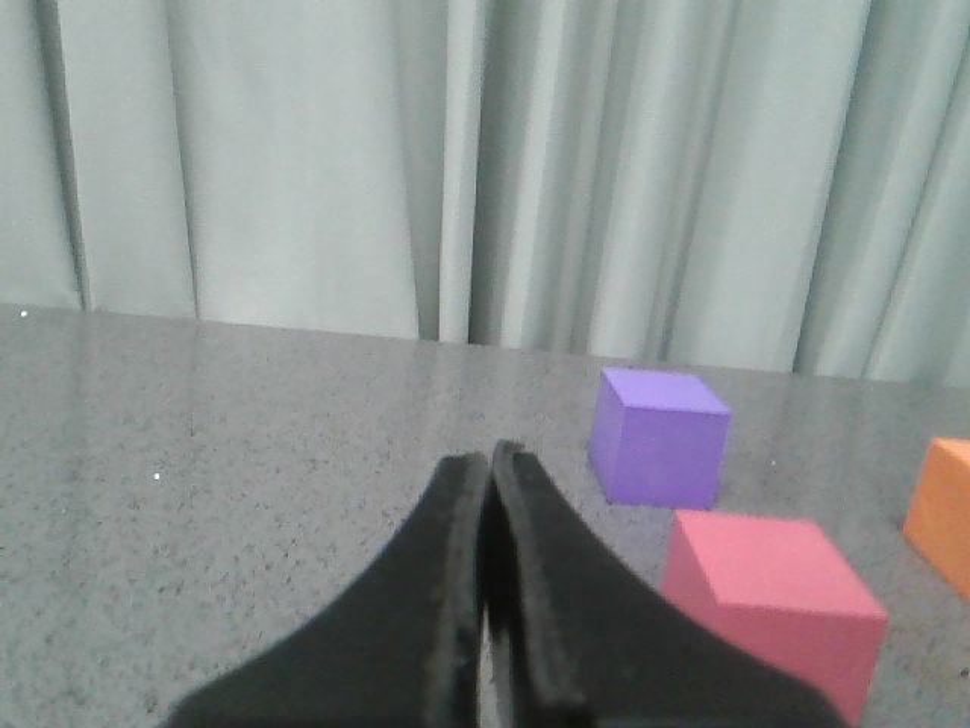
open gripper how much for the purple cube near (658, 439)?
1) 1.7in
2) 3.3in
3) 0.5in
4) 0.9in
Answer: 2
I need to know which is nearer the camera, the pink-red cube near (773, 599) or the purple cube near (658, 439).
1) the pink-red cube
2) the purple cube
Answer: 1
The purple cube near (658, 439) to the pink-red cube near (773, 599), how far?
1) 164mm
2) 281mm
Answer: 1
